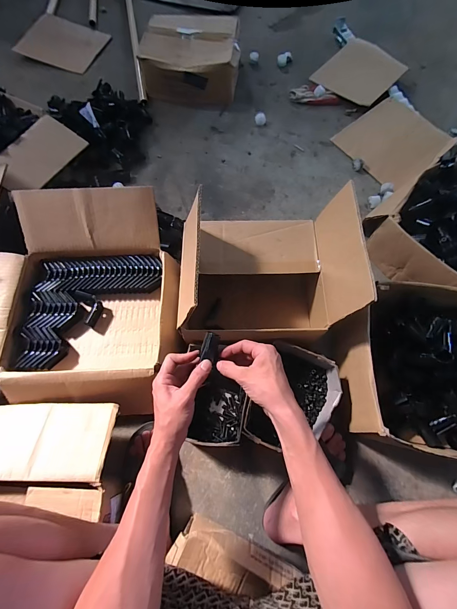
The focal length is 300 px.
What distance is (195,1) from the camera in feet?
4.364

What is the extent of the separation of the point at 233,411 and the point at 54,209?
0.594m

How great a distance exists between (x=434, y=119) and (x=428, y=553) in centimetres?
123.7

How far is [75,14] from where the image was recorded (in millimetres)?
1261

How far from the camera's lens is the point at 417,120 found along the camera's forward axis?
0.937 metres

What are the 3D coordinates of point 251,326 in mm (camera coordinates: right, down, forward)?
(60, 57, 778)

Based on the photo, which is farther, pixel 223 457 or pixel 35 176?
pixel 35 176

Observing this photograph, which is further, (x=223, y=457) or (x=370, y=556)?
(x=223, y=457)

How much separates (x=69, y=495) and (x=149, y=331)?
1.070ft

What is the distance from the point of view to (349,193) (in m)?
0.582

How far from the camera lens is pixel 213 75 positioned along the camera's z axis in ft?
3.243

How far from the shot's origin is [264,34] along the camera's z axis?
1.218 meters

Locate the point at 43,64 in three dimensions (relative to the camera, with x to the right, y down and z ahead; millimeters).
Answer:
(-715, -927, 1145)

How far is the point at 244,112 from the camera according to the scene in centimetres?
105.7

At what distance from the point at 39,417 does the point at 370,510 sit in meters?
0.600

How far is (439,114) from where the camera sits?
102.1 centimetres

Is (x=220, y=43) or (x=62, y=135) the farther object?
(x=220, y=43)

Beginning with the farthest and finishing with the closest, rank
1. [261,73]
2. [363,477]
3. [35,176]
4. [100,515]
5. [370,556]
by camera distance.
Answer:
[261,73]
[35,176]
[363,477]
[100,515]
[370,556]

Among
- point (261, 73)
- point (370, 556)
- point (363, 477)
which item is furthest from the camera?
point (261, 73)

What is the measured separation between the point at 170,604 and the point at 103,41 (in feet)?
5.585

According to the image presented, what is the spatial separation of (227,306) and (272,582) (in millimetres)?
518

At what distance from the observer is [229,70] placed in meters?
0.983

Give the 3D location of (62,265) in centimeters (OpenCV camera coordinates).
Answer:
(-39.3, -9.2, 70.1)
